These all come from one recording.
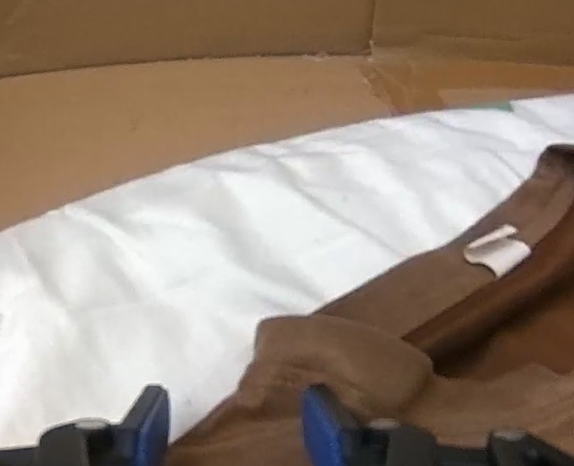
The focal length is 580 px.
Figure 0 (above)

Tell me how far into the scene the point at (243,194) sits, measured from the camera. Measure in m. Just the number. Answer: 0.231
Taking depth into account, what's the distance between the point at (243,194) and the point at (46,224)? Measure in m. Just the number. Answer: 0.080
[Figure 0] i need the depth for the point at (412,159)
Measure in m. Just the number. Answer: 0.257
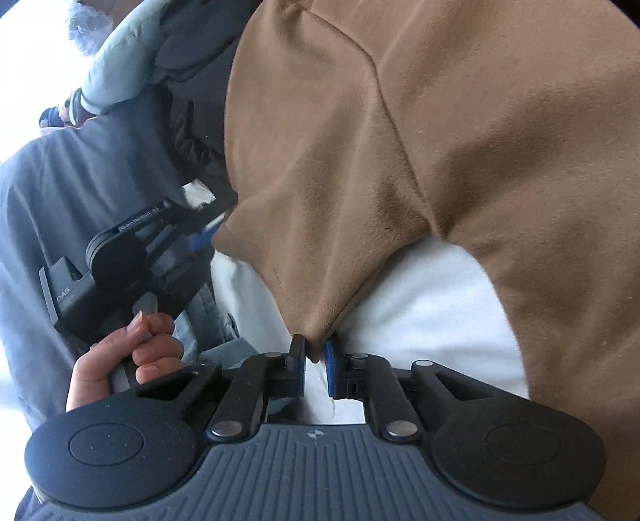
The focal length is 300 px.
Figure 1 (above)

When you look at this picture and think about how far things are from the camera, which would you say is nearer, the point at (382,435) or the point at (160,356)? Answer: point at (382,435)
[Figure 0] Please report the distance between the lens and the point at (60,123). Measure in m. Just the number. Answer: 0.306
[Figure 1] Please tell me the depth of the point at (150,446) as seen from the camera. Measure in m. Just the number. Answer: 0.045
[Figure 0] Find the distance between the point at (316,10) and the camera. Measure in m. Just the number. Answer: 0.349
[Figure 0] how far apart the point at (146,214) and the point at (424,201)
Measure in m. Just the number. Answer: 0.115
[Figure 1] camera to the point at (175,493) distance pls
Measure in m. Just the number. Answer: 0.035
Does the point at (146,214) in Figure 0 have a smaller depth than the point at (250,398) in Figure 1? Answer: no
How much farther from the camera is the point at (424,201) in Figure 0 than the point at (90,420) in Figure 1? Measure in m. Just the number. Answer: 0.194
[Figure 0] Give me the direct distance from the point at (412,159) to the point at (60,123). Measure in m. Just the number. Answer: 0.193
